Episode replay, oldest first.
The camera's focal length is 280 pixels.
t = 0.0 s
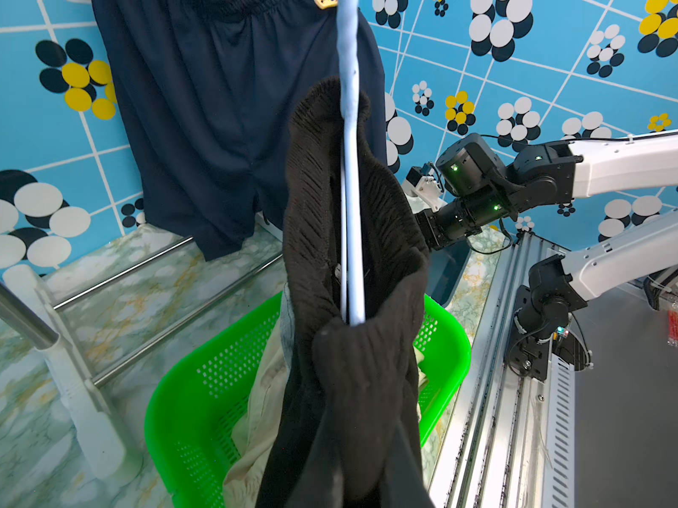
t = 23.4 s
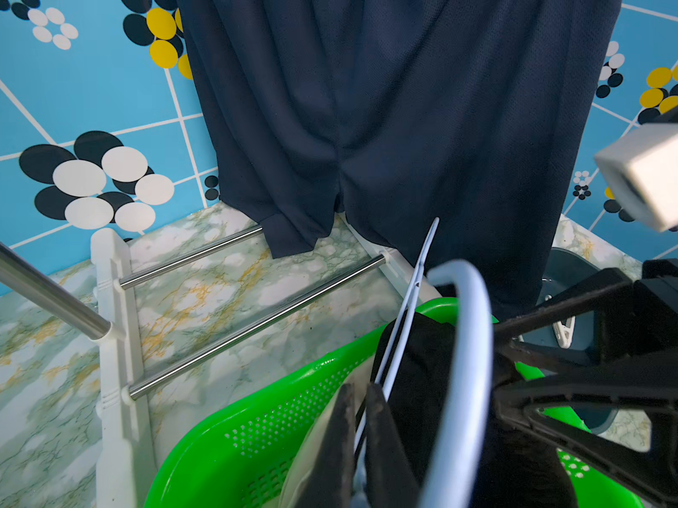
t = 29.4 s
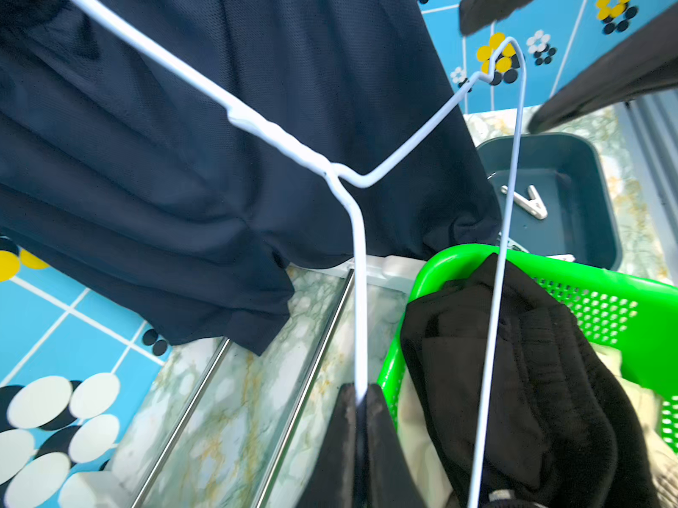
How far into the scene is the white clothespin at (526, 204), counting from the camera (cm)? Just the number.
42.1
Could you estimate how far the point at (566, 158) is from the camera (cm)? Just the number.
41.3
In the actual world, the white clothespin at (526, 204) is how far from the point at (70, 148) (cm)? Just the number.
53.9
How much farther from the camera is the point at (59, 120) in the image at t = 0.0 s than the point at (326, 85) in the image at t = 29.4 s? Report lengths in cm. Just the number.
24.4
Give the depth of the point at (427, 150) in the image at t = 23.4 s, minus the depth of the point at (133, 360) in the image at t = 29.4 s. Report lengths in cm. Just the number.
-20.0
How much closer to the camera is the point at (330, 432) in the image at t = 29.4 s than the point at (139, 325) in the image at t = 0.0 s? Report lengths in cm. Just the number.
42.5
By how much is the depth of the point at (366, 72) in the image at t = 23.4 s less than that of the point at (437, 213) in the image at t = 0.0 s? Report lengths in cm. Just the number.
21.5
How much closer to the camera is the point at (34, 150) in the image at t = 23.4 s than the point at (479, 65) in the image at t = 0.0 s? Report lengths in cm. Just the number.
23.7
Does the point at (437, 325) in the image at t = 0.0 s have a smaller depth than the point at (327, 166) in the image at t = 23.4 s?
no
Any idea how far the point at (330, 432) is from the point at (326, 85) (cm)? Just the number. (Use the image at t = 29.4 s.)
22.4
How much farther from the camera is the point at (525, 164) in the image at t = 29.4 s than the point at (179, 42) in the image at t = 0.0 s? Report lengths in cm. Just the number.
8.0
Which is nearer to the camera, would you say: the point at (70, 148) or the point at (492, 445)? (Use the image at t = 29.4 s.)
point at (492, 445)
